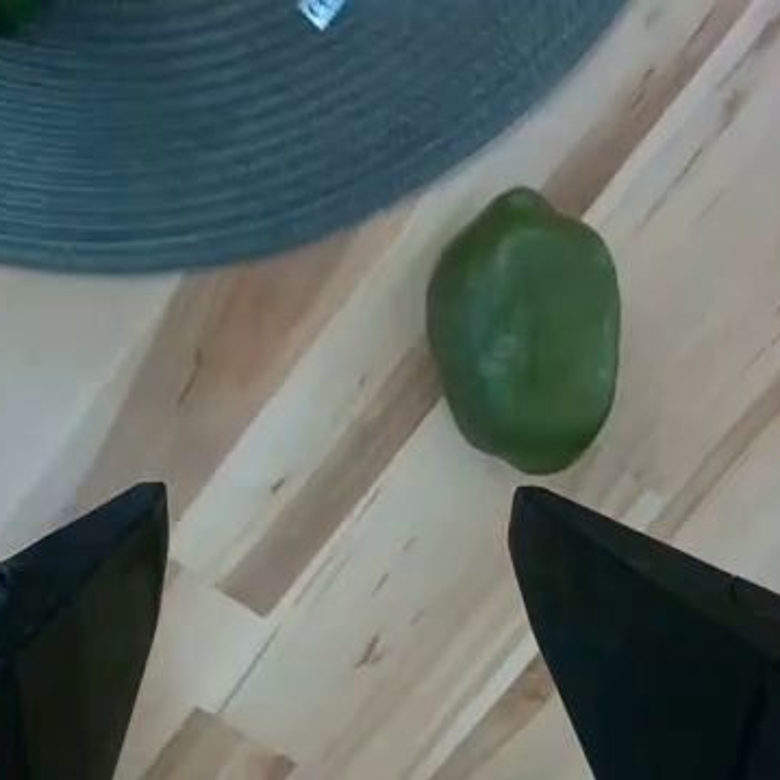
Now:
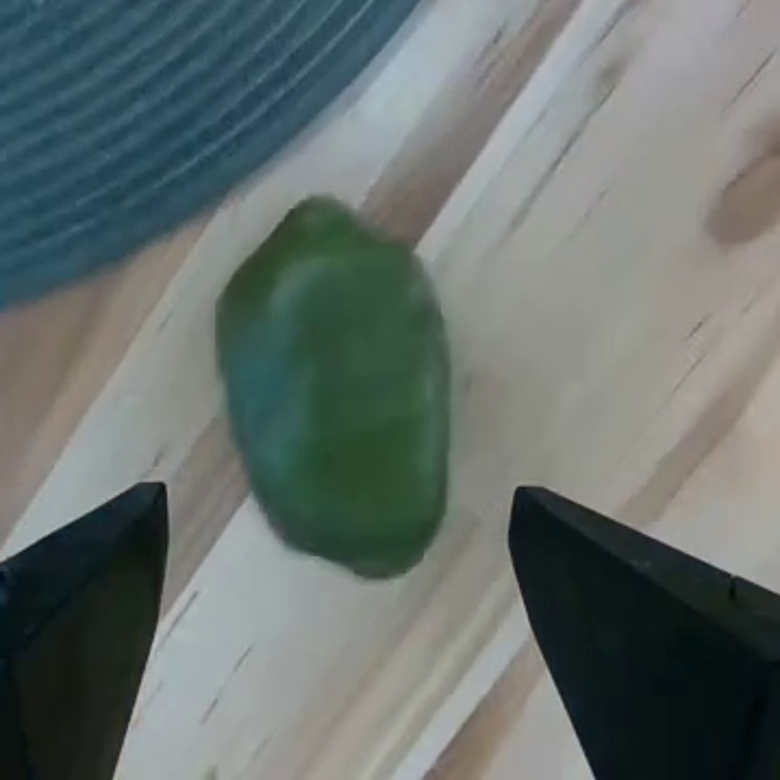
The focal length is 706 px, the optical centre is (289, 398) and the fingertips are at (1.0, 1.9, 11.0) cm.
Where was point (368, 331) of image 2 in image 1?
[568, 282]
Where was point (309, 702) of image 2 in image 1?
[459, 582]
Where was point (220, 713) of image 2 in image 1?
[388, 588]
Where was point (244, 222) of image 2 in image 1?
[450, 200]
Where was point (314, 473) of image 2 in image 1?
[519, 384]
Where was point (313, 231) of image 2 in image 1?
[522, 210]
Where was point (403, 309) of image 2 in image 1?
[593, 270]
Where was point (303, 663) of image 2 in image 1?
[458, 549]
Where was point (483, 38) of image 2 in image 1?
[640, 70]
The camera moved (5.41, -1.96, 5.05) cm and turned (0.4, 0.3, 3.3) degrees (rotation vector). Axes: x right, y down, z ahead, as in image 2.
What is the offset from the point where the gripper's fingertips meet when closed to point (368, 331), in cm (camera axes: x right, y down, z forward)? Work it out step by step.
Match in image 1: (568, 282)
Lens distortion: small
Without the rotation = (568, 282) rotated by (-0.4, -0.3, -3.3) degrees = (556, 272)
Shift in x = 556 - 368 = 188 px
Pixels from centre = 556 - 289 = 267 px
Depth = (focal length · move right - pixels from centre · move ahead) / shift = (706 · 5.41 - 267 · 5.05) / 188 = (3819.46 - 1348.35) / 188 = 2471.11 / 188 = 13.1 cm
Right of the camera = (x - centre x) · depth / focal length = (368 - 289) · 13.1 / 706 = 1.5 cm
Down from the camera = (y - centre y) · depth / focal length = (331 - 398) · 13.1 / 706 = -1.2 cm
Offset = (right, down, depth) - fingertips = (1.5, -1.2, 13.1) - (1.0, 1.9, 11.0) = (0.5, -3.1, 2.1) cm
Between the fingers? no
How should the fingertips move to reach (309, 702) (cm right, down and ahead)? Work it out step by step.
Match in image 1: (459, 582)
Lens distortion: small
Without the rotation = (459, 582) rotated by (-0.4, -0.3, -3.3) degrees = (466, 577)
Shift in x = 466 - 309 = 157 px
Pixels from centre = 466 - 289 = 177 px
Depth = (focal length · move right - pixels from centre · move ahead) / shift = (706 · 5.41 - 177 · 5.05) / 157 = (3819.46 - 893.85) / 157 = 2925.61 / 157 = 18.6 cm
Right of the camera = (x - centre x) · depth / focal length = (309 - 289) · 18.6 / 706 = 0.5 cm
Down from the camera = (y - centre y) · depth / focal length = (702 - 398) · 18.6 / 706 = 8.0 cm
Offset = (right, down, depth) - fingertips = (0.5, 8.0, 18.6) - (1.0, 1.9, 11.0) = (-0.5, 6.1, 7.6) cm
Between the fingers? no
